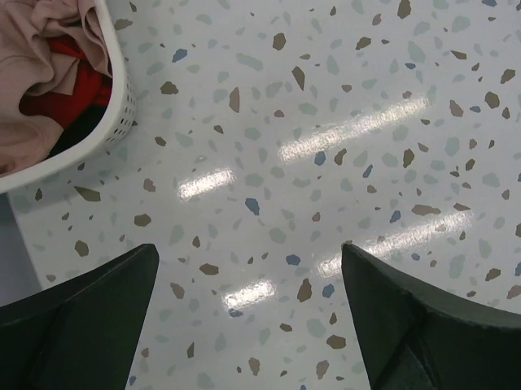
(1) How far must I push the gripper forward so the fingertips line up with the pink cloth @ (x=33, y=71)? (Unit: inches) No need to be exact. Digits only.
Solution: 6
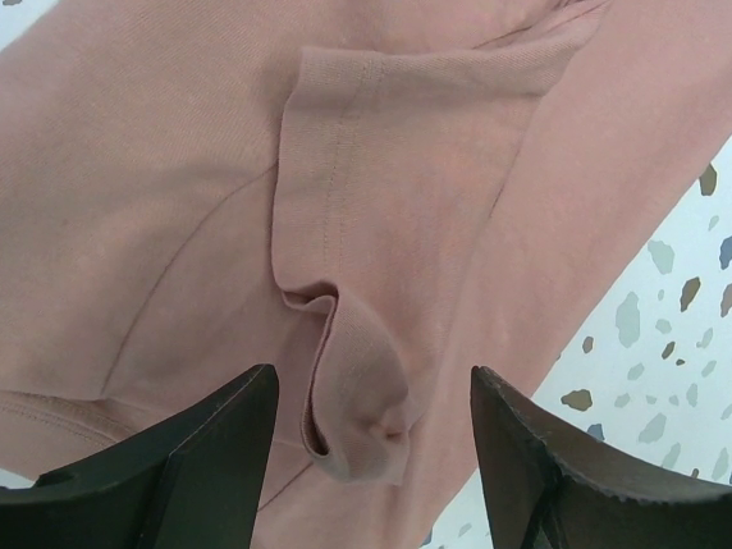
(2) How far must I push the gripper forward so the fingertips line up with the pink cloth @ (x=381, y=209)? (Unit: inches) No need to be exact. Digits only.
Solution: 3
